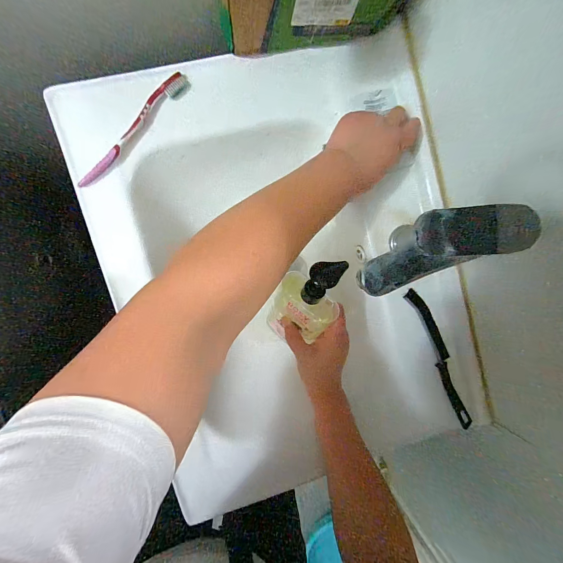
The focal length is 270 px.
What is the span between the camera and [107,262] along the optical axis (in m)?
0.348

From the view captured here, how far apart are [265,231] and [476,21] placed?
0.340 m

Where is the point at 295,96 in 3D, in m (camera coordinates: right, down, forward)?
(0.019, -0.262, 0.382)

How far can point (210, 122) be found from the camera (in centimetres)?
37.5

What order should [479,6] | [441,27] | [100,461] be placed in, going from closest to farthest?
1. [100,461]
2. [479,6]
3. [441,27]

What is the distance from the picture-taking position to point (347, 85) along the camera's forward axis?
1.234ft

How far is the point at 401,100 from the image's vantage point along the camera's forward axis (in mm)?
373

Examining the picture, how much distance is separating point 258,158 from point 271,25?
150 mm

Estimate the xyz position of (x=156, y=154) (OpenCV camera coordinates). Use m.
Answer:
(-0.167, -0.170, 0.361)

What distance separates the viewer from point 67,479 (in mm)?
107

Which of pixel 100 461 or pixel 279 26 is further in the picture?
pixel 279 26

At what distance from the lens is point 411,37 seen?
1.146 ft

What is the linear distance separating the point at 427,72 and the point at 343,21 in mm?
127

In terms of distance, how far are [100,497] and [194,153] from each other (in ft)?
1.264

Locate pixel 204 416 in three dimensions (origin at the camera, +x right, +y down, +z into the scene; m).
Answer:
(-0.110, 0.194, 0.388)

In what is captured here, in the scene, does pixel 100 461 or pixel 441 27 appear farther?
pixel 441 27

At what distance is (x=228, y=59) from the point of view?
347mm

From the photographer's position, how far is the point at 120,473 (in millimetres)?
117

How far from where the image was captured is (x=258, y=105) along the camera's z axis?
1.251 feet

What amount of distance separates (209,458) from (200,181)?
397 mm

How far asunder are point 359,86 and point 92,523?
49.0 centimetres

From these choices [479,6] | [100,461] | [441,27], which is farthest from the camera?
[441,27]

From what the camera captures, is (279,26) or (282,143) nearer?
(279,26)
